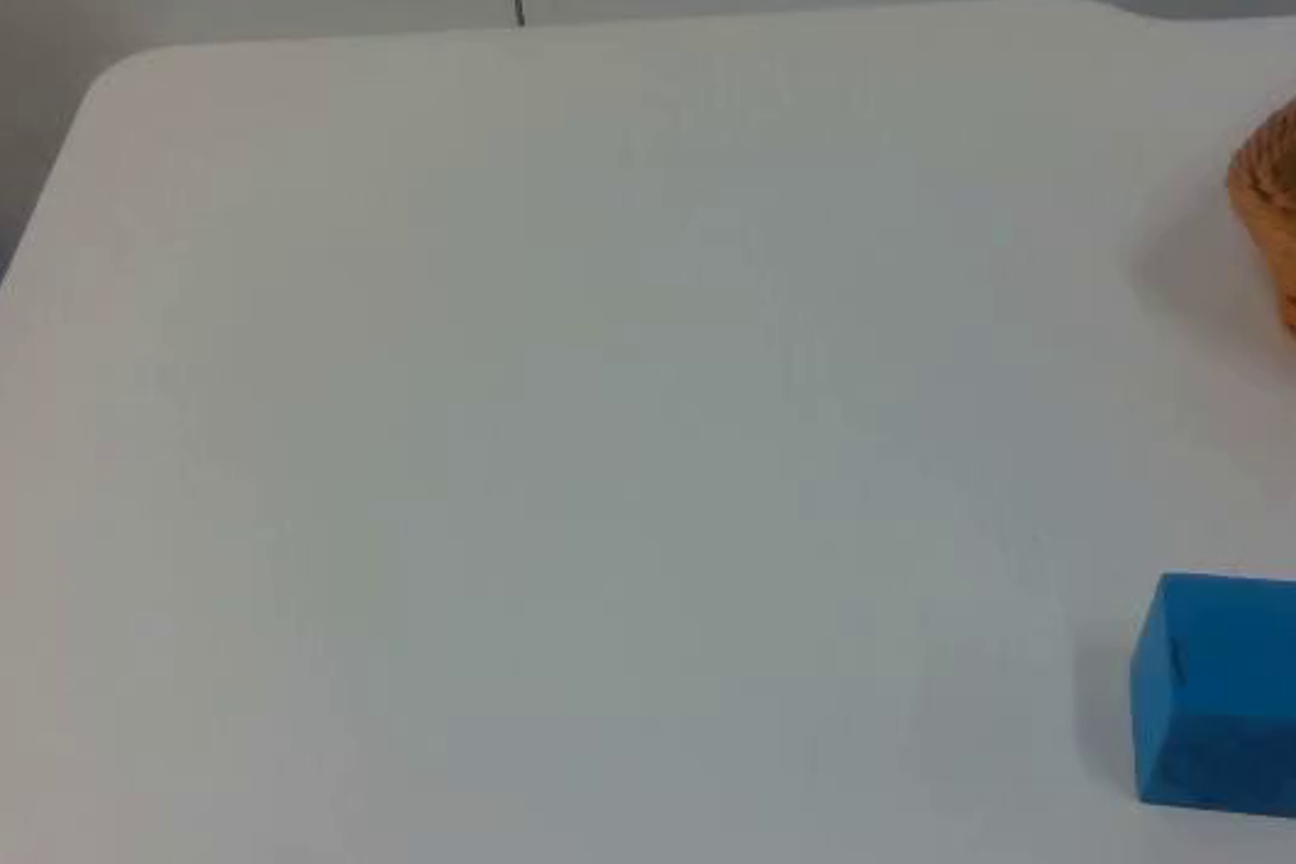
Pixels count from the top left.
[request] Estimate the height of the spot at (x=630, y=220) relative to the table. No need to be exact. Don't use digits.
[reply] Zero centimetres
